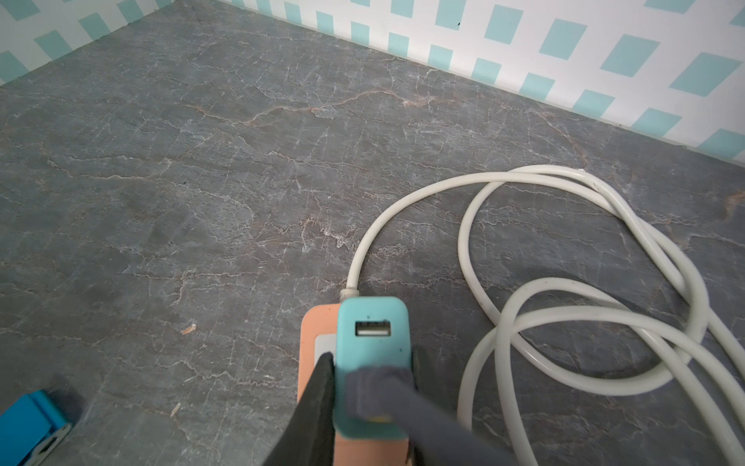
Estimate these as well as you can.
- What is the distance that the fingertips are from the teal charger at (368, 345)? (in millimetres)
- roughly 22 mm
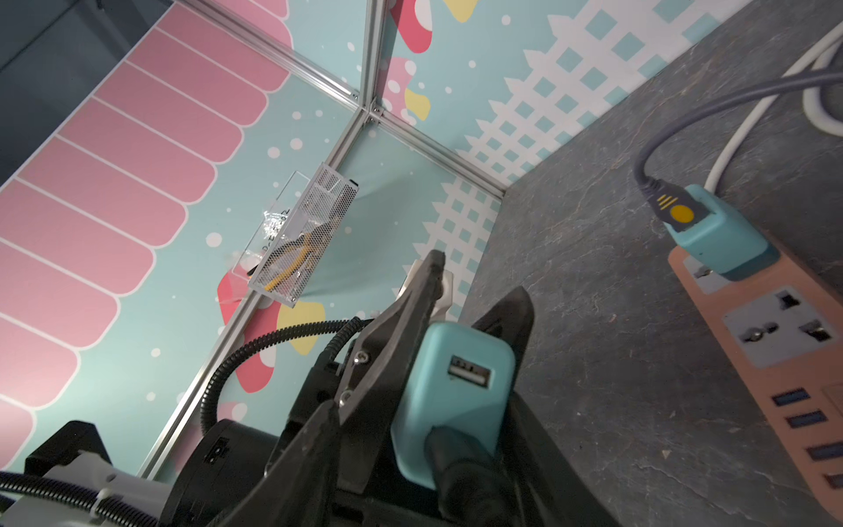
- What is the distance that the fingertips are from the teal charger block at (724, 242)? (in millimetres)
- roughly 196 mm
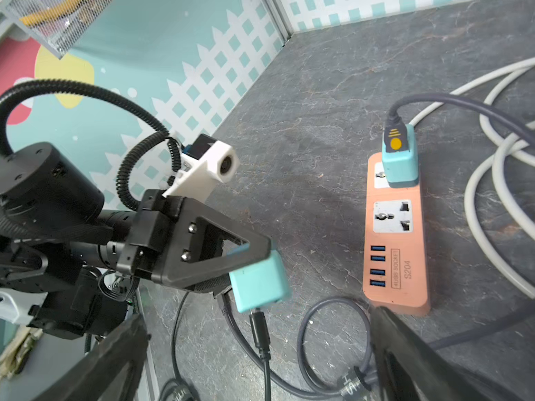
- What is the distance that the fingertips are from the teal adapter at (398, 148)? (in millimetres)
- roughly 193 mm
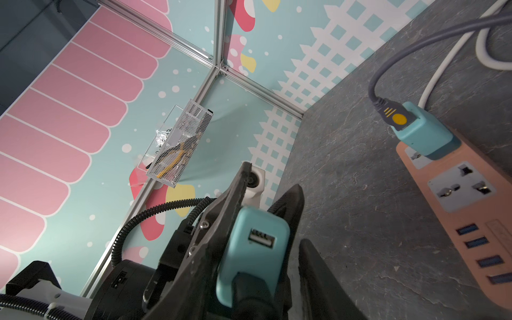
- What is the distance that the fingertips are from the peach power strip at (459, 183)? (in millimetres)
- roughly 187 mm
